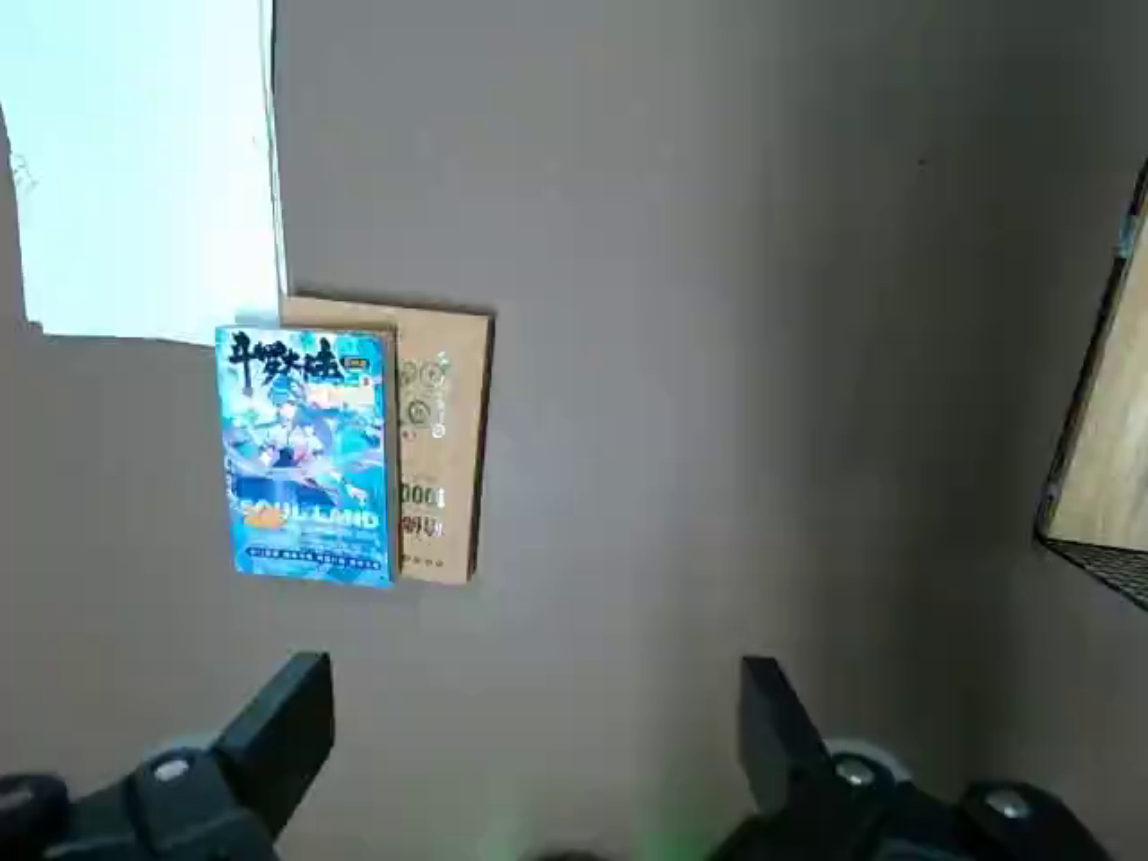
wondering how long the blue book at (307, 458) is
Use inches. The real-world length of the blue book at (307, 458) comes to approximately 8.3 inches.
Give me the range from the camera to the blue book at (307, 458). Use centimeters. The estimated depth of the blue book at (307, 458) from the camera is 56.5 centimeters.
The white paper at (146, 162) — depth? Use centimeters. The estimated depth of the white paper at (146, 162) from the camera is 55.2 centimeters.
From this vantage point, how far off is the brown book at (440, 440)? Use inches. The brown book at (440, 440) has a depth from the camera of 22.7 inches.
